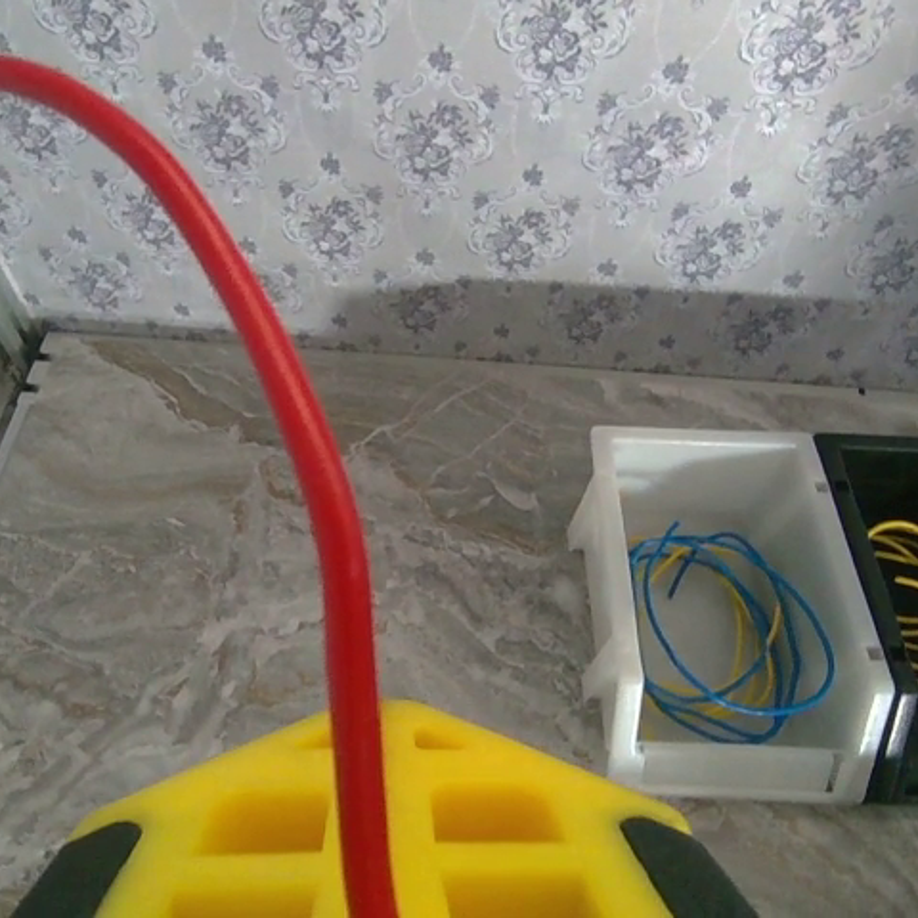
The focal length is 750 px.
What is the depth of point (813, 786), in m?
0.353
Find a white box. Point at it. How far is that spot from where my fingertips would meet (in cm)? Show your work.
Where the fingertips would meet: at (375, 742), depth: about 9.3 cm
White box: at (758, 486), depth: about 42.8 cm
Ahead = object depth - fingertip depth = 42.8 - 9.3 = 33.5 cm
Right of the fingertips: about 22.4 cm
Down from the fingertips: about -2.0 cm
Distance = sqrt(ahead^2 + right^2 + down^2) = sqrt(33.5^2 + 22.4^2 + (-2.0)^2) = 40.3 cm
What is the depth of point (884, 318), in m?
0.488
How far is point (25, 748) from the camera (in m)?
0.400
